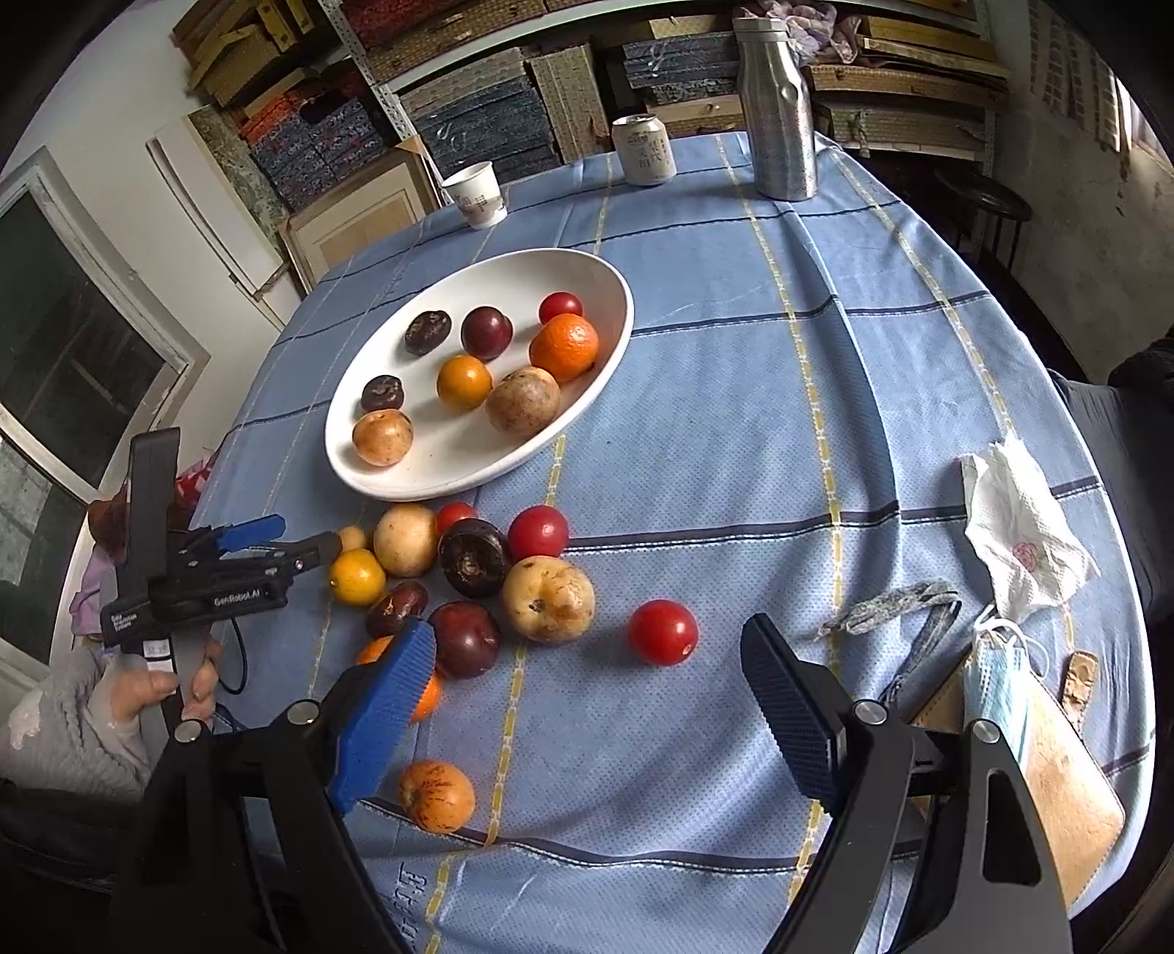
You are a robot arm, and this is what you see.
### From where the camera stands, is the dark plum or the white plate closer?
The dark plum

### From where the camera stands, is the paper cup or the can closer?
The can

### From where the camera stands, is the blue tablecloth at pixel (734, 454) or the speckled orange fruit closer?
The speckled orange fruit

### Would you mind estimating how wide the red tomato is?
~0.031 meters

